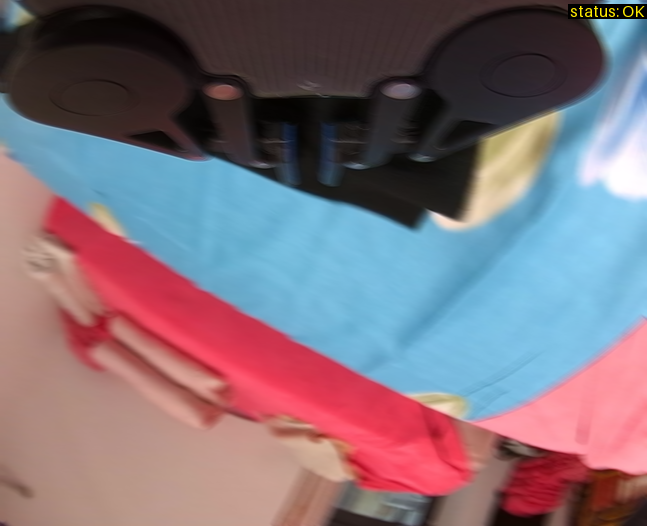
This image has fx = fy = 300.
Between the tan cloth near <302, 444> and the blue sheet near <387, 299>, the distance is 855 mm.
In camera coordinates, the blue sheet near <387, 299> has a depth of 275 mm.
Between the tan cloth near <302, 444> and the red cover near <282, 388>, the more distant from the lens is the tan cloth.
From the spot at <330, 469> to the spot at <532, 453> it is 1315 mm.
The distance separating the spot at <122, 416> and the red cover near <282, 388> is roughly 978 mm.
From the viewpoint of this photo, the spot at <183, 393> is 783 mm away.
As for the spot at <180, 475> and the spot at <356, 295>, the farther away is the spot at <180, 475>.
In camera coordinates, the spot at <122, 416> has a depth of 1062 mm.
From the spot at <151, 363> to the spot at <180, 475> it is 668 mm.
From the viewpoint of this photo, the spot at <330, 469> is 856 mm away.
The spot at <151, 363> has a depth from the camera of 826 mm.
